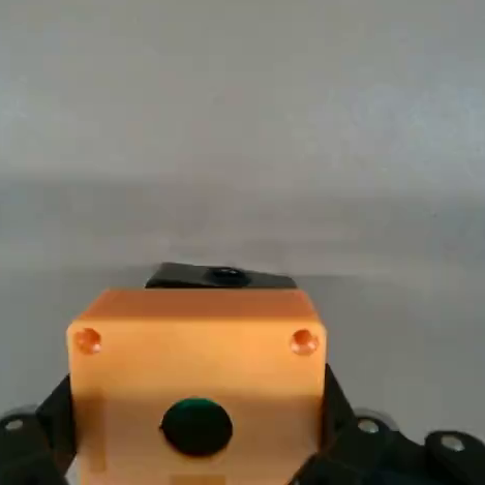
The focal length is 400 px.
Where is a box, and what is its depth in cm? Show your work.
Position in the image: (198, 402)
Edges: (71, 386), (323, 386)
Size in pixels = 323 - 71 = 252 px
Real size ~ 7.4 cm
Distance = focal length * real size / size in pixels = 400 * 7.4 / 252 = 11.7 cm
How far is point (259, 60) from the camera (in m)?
0.18
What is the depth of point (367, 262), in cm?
20.1
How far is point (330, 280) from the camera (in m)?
0.20
